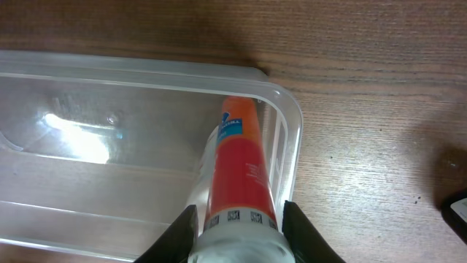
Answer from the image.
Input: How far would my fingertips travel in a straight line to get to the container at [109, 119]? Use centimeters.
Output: Looks like 19.1 cm.
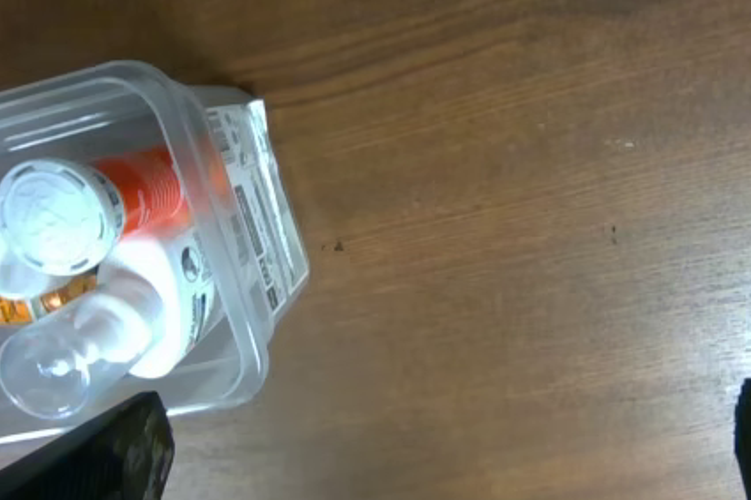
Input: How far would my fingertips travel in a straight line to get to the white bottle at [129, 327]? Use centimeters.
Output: Looks like 14.7 cm.
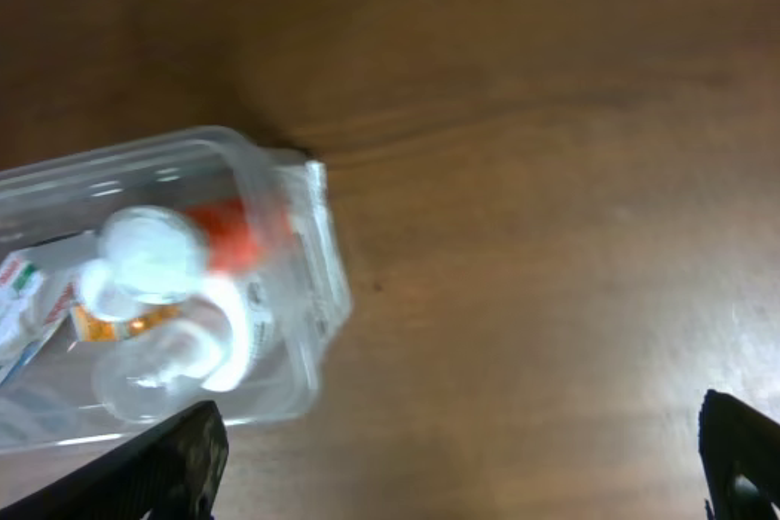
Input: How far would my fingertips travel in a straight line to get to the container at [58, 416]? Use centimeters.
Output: Looks like 40.3 cm.
